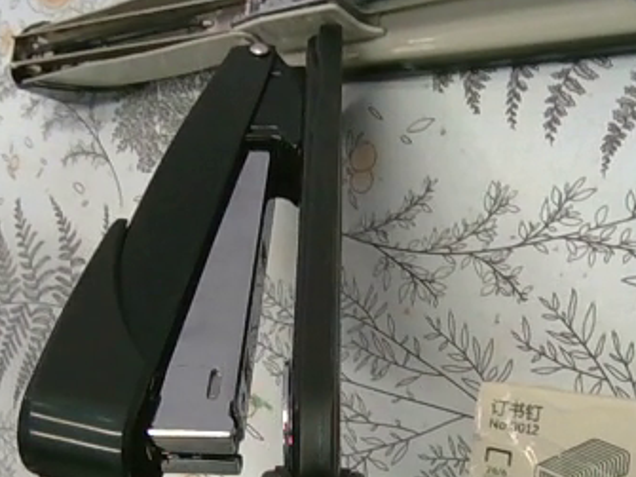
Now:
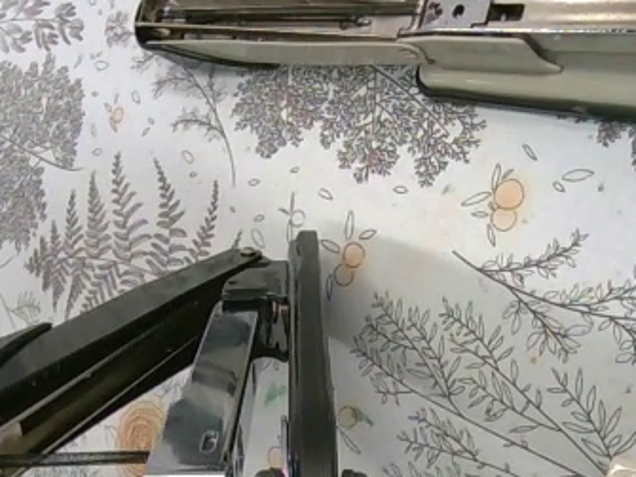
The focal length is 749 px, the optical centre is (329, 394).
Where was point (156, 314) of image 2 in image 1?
moved
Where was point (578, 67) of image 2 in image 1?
[399, 26]
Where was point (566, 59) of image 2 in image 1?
[387, 20]
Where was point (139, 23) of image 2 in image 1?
[14, 64]
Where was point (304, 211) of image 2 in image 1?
hidden
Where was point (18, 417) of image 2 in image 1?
moved
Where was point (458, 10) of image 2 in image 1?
out of view
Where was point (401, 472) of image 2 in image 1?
hidden
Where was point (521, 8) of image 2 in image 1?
out of view
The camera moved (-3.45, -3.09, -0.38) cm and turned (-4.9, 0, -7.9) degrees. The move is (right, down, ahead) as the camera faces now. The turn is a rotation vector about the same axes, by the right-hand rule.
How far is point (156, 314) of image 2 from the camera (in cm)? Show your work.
Match in image 1: it moved, so can't triangulate
Depth by eye ~ 20.2 cm
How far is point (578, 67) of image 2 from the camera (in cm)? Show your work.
Match in image 1: (399, 26)
Lens distortion: small
Without the rotation = (399, 26) rotated by (4.9, 0, 7.9) degrees = (459, -43)
Shift in x = 459 - 578 = -119 px
Pixels from centre = 459 - 329 = 130 px
Depth = (focal length * move right - pixels from centre * move ahead) / shift = (749 * (-3.45) - 130 * (-0.38)) / (-119) = (-2584.05 - (-49.4)) / (-119) = -2534.65 / (-119) = 21.3 cm
